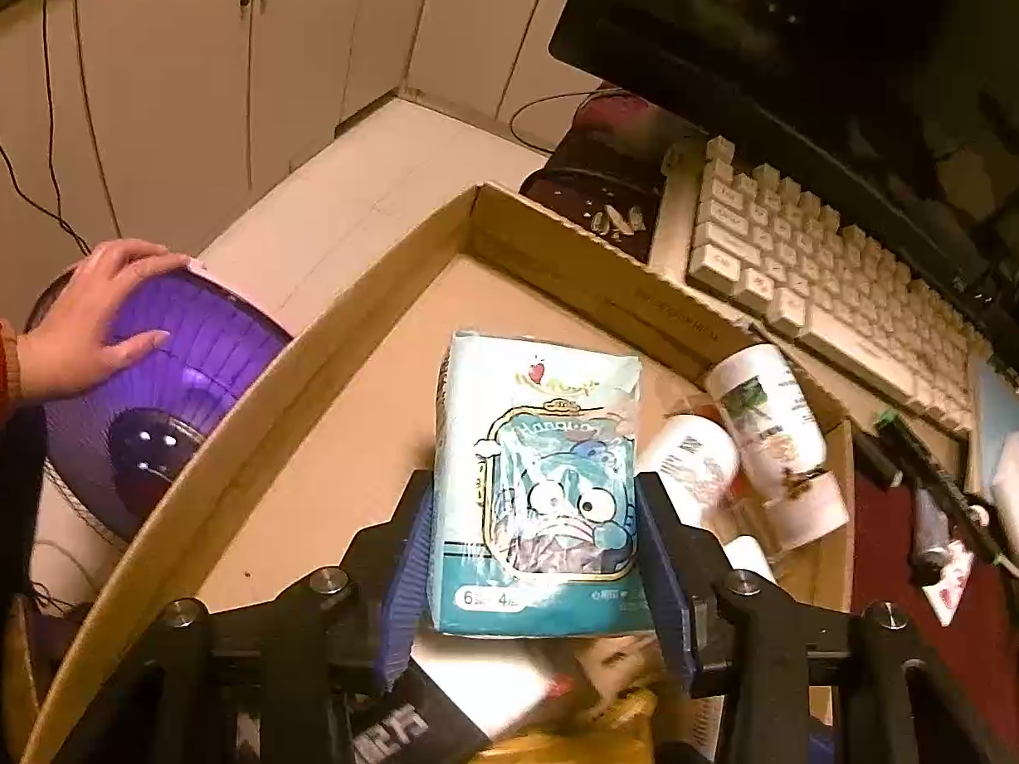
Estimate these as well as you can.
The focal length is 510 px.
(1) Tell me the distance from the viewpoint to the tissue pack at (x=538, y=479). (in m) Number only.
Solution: 0.11
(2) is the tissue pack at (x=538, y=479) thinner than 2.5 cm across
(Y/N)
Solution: N
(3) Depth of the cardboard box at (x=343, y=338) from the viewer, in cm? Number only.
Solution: 16
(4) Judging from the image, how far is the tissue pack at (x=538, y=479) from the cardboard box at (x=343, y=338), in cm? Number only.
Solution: 8
